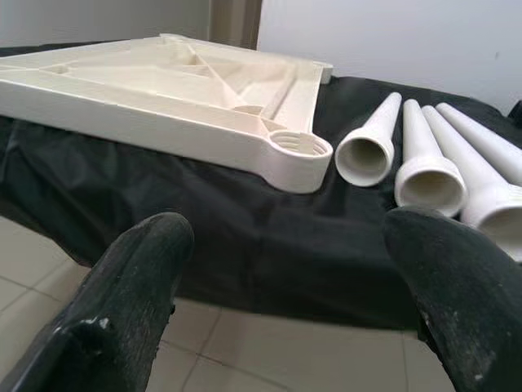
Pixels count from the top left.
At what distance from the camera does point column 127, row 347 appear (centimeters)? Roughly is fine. Maybe 6 cm.
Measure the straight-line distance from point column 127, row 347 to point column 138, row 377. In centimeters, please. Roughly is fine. approx 1 cm
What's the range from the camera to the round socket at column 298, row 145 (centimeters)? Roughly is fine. 27 cm from the camera.
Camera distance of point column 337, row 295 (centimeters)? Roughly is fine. I'd estimate 21 cm.
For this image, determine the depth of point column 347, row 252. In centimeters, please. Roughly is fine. 21 cm, roughly.
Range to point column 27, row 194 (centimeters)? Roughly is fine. Looks like 25 cm.
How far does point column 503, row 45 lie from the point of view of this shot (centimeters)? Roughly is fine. Around 66 cm.
